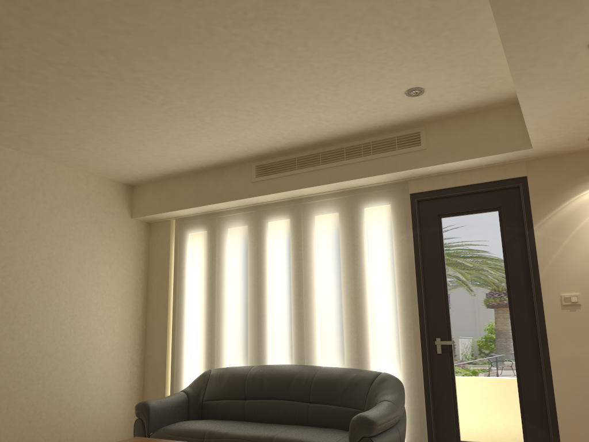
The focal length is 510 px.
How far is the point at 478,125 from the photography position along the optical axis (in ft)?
14.0

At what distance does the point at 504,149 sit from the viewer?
13.6ft

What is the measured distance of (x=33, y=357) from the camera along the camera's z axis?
4830 mm

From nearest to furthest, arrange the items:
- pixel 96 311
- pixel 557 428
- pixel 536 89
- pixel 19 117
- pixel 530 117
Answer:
1. pixel 536 89
2. pixel 530 117
3. pixel 557 428
4. pixel 19 117
5. pixel 96 311

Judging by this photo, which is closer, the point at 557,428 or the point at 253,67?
the point at 253,67

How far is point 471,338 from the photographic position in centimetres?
435

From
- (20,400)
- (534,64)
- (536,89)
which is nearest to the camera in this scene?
(534,64)

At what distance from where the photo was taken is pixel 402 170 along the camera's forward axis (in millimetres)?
4542

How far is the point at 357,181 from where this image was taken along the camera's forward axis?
4820 mm

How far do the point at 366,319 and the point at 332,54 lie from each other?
2.49m

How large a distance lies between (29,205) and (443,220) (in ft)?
13.0

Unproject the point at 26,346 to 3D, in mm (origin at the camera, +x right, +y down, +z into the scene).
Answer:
(-2512, 1179, 4785)

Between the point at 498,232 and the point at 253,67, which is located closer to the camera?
the point at 253,67

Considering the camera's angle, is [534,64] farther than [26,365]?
No

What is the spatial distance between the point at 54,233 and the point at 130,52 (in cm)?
265

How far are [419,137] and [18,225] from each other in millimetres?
3865

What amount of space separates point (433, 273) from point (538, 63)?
2.25 m

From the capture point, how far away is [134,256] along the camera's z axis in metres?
6.09

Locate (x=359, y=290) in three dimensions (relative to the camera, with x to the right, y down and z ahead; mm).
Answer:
(619, 663, 4838)

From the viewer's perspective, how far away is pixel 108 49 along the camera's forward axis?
324 cm

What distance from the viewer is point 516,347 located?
4.15 meters

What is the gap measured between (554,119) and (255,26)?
2.11m

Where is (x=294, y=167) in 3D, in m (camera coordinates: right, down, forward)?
(0.00, -0.57, 5.37)
